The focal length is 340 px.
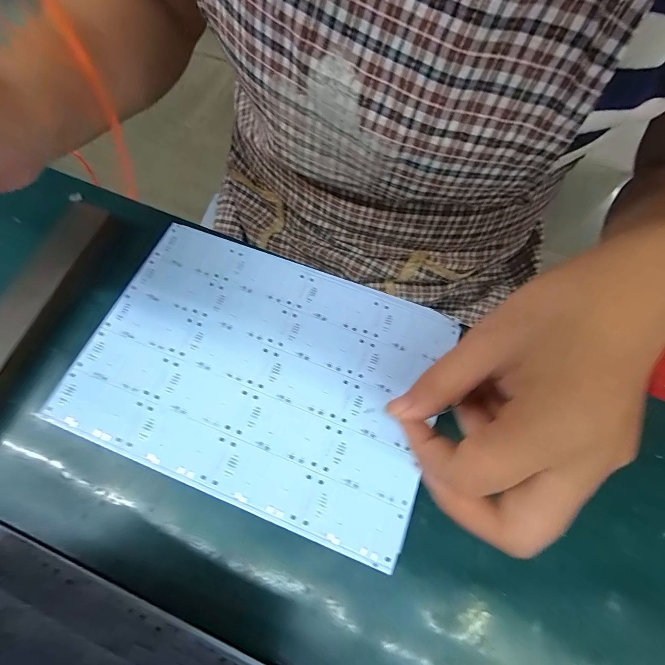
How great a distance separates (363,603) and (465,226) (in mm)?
277

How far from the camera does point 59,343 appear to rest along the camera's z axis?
0.260 meters

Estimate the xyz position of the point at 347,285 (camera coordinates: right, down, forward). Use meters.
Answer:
(0.011, -0.036, 0.262)

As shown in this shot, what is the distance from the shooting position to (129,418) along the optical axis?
222 millimetres

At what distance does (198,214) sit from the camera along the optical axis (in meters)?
1.177

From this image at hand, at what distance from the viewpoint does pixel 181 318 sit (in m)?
0.248

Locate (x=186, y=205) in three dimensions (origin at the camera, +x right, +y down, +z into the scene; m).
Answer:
(-0.483, -0.419, 1.138)

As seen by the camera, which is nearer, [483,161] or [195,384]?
[483,161]

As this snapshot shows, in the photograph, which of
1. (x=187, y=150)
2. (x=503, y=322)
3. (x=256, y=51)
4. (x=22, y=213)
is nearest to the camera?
(x=503, y=322)

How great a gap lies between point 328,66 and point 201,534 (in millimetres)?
274

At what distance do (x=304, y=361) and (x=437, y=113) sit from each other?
0.162 meters

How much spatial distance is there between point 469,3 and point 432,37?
1.7 centimetres

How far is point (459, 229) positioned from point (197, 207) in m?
1.105

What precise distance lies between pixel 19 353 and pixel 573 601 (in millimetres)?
395

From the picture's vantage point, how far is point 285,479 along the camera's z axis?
0.212m

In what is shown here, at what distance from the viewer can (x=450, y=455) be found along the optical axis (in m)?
0.139

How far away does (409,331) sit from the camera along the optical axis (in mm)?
250

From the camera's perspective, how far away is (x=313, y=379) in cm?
23.5

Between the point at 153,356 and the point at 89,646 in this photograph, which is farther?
the point at 153,356

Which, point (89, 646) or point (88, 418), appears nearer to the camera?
point (89, 646)

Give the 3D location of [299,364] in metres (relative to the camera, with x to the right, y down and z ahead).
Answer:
(-0.023, 0.022, 0.238)

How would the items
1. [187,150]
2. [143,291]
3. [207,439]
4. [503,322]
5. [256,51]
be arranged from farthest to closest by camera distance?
[187,150], [143,291], [207,439], [256,51], [503,322]

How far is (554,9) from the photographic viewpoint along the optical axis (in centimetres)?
13.4
